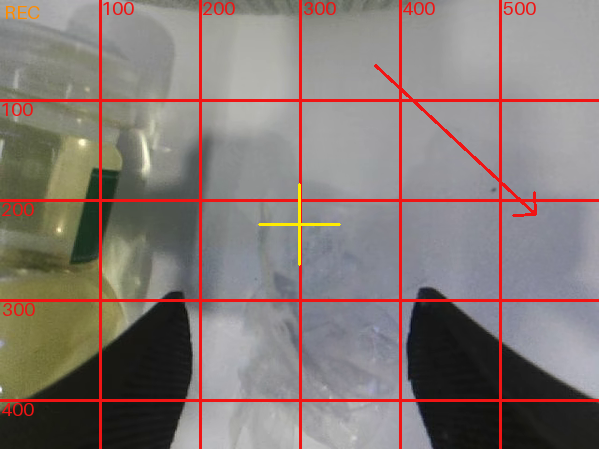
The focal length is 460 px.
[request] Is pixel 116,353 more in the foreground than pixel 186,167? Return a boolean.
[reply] true
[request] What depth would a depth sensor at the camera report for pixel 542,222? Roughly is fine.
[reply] The range from the camera to pixel 542,222 is 6 inches.
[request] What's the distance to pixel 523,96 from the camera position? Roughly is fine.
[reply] The estimated depth of pixel 523,96 from the camera is 6 inches.
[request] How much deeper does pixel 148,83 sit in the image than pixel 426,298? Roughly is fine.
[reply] The front-to-back separation from pixel 426,298 back to pixel 148,83 is 2 inches.
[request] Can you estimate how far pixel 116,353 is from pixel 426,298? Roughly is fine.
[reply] The actual distance between pixel 426,298 and pixel 116,353 is close to 3 inches.
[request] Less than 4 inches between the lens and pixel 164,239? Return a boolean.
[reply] false
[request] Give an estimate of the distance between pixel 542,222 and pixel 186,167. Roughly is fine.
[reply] The real-world distance between pixel 542,222 and pixel 186,167 is approximately 5 inches.
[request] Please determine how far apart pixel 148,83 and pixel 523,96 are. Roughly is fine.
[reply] Measured in 3D, the distance from pixel 148,83 to pixel 523,96 is 5 inches.
